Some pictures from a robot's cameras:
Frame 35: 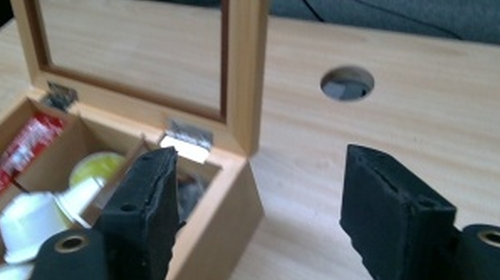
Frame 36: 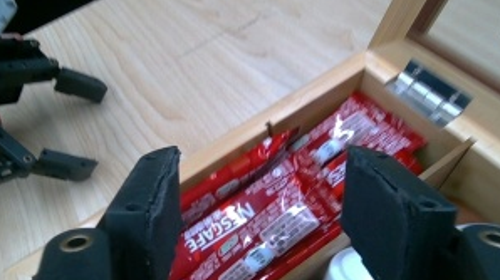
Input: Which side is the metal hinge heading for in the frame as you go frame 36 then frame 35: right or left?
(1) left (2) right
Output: 1
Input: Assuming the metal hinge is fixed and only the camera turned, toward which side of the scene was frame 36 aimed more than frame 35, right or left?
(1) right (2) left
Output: 2
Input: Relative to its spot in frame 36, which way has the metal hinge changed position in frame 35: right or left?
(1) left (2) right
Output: 1
